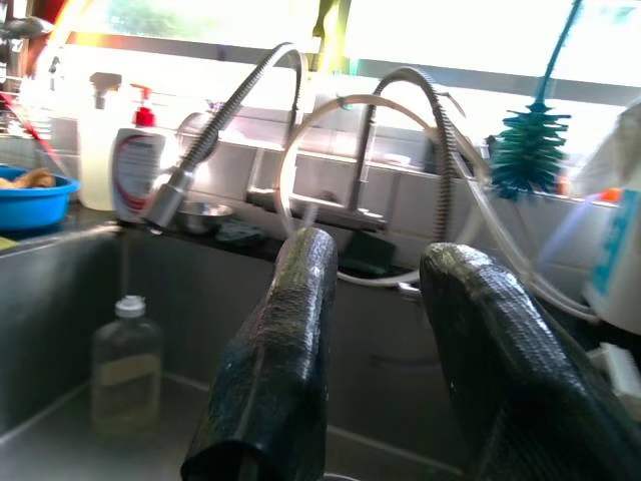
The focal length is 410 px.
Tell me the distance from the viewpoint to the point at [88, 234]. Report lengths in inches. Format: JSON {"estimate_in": 20.4}
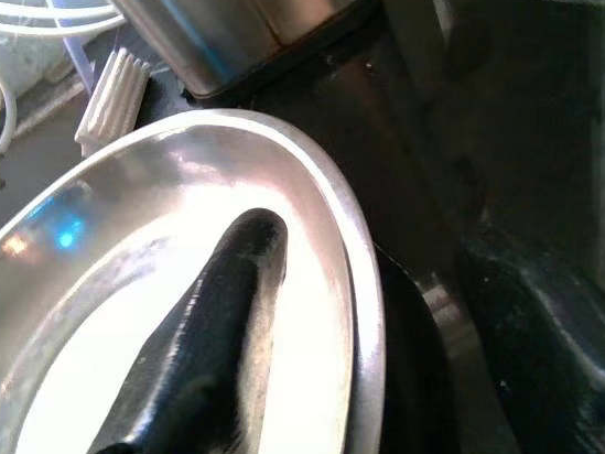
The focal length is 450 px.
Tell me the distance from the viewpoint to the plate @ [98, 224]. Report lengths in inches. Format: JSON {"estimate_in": 7.7}
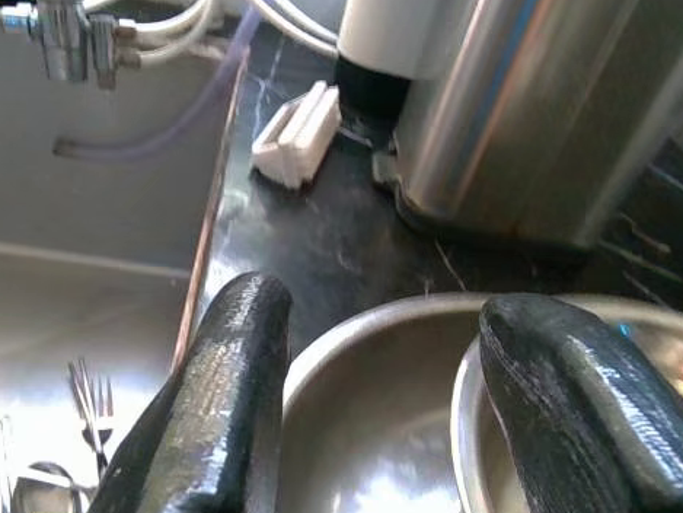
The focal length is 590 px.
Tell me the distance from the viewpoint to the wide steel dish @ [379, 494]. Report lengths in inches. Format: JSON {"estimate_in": 6.8}
